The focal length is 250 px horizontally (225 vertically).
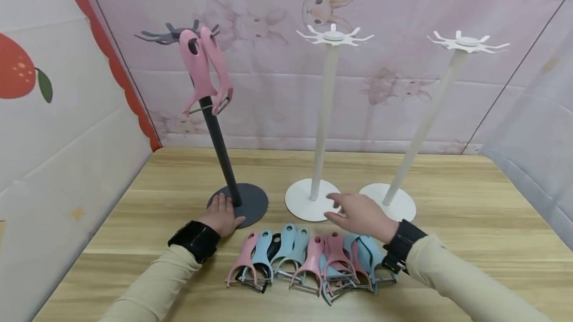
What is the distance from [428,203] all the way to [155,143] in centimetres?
75.5

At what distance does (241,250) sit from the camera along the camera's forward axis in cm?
48.5

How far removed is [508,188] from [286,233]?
23.28 inches

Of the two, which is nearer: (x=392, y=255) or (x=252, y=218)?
(x=392, y=255)

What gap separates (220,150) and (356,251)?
1.115 feet

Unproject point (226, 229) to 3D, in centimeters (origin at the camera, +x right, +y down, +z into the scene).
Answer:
(-11.2, 14.4, 47.7)

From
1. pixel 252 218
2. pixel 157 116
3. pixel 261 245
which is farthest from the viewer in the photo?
pixel 157 116

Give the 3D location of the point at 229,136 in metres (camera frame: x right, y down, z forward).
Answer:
(-0.160, -0.077, 0.718)

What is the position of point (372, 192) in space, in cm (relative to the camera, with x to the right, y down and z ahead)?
(21.2, 8.6, 59.7)

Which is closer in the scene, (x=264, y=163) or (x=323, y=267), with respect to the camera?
(x=323, y=267)

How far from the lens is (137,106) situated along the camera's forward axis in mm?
651

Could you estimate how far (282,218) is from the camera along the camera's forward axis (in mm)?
559

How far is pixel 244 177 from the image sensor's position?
65.1 cm

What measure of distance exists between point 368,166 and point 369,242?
28.0cm

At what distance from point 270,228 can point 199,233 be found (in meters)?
0.161

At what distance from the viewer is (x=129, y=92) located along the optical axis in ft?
2.045

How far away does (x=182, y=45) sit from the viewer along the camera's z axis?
0.292m

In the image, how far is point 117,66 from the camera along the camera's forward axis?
577mm

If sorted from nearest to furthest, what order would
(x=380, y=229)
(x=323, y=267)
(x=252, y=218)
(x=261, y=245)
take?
(x=380, y=229)
(x=323, y=267)
(x=261, y=245)
(x=252, y=218)

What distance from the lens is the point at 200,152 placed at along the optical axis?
0.730 metres

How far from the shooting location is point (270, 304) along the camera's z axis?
43.1 centimetres

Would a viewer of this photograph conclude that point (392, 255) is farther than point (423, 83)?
No

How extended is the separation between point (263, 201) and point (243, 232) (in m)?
0.095
